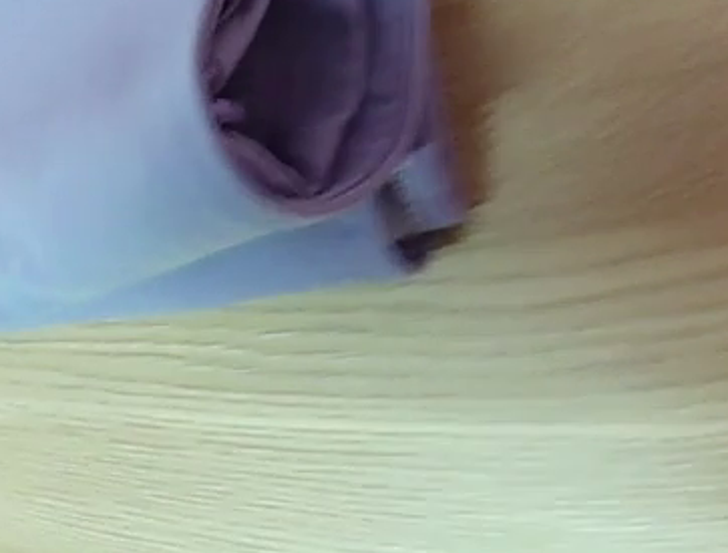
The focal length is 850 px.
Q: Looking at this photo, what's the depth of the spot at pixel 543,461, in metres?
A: about 0.155 metres
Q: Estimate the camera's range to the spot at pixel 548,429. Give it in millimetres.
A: about 154 millimetres
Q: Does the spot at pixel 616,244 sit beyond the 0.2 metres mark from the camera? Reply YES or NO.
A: NO
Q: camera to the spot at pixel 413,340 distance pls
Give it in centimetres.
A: about 16.7 centimetres
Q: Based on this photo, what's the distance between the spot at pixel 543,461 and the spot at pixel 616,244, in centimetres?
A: about 4.3 centimetres
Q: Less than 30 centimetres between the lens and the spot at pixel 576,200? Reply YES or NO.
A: YES
